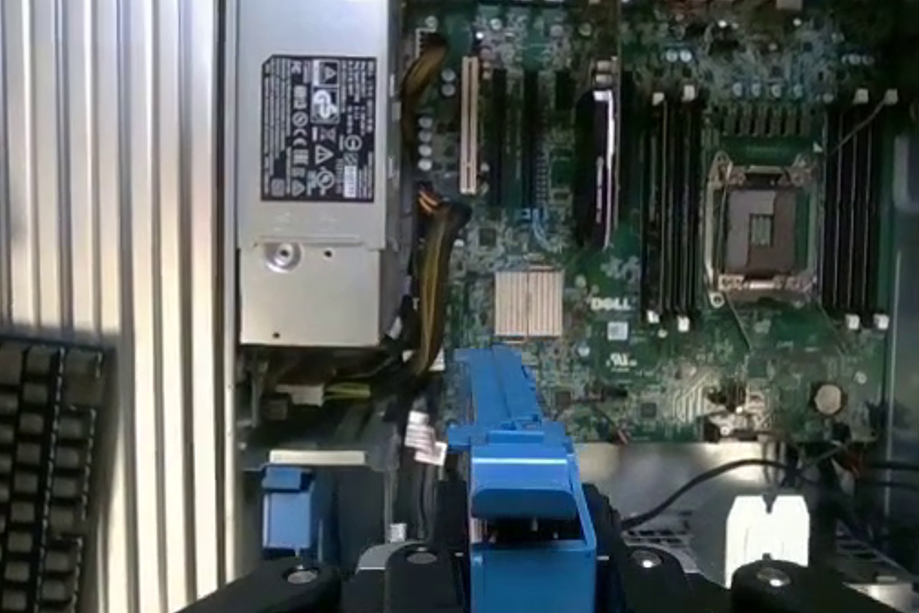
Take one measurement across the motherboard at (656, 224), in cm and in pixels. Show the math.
True span ≈ 28.7 cm
Edges: (651, 8), (662, 440)
Span in the image = √((662 − 651)² + (440 − 8)²) = 432 px
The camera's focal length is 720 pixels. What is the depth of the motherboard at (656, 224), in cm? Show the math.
Distance from the camera = focal length × true span ÷ span in the image = 720 × 28.7 ÷ 432 = 47.8 cm
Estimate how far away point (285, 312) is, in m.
0.323
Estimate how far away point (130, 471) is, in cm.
49.3
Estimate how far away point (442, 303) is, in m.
0.397
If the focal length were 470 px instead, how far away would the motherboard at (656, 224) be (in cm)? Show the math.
Distance from the camera = focal length × true span ÷ span in the image = 470 × 28.7 ÷ 432 = 31.2 cm
